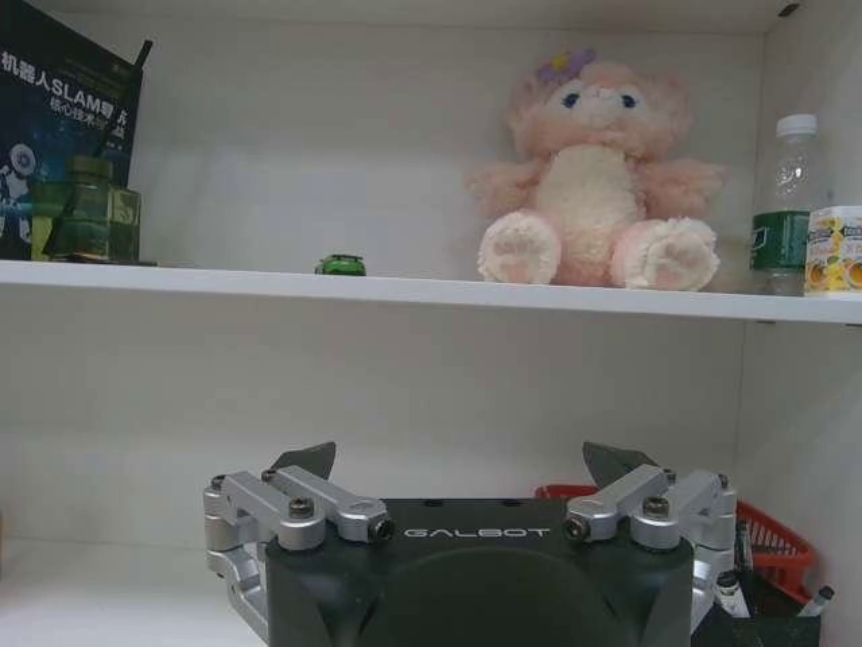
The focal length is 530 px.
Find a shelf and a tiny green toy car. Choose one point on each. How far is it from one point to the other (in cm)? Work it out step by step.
Shelf: at (404, 290), depth ≈ 41.3 cm
Tiny green toy car: at (340, 264), depth ≈ 47.5 cm
Gap in the image plane ≈ 6.7 cm
Depth gap = 47.5 - 41.3 = 6.2 cm
Distance = √(gap in the image plane² + depth gap²) = √(6.7² + 6.2²) = 9.1 cm
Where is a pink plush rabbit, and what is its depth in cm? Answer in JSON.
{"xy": [589, 183], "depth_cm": 51.0}
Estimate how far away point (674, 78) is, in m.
0.564
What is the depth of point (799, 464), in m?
0.526
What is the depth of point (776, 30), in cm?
60.2
